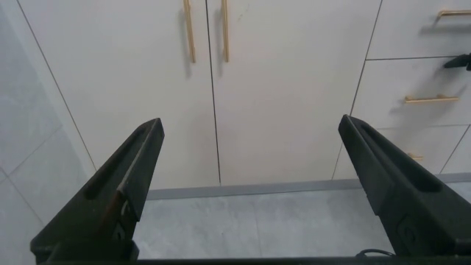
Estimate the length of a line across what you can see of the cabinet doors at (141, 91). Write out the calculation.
Real size ≈ 38.9 cm
Opposite edges: (63, 97), (211, 86)
Size in the image = √((211 − 63)² + (97 − 86)²) = 148 px
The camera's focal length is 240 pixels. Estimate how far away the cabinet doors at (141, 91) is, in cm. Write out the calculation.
Depth = focal length × real size / size in the image = 240 × 38.9 / 148 = 63.1 cm
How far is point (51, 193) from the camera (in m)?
0.605
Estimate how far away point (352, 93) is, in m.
0.695
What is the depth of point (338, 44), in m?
0.605
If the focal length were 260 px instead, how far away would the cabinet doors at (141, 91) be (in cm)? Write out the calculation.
Depth = focal length × real size / size in the image = 260 × 38.9 / 148 = 68.3 cm
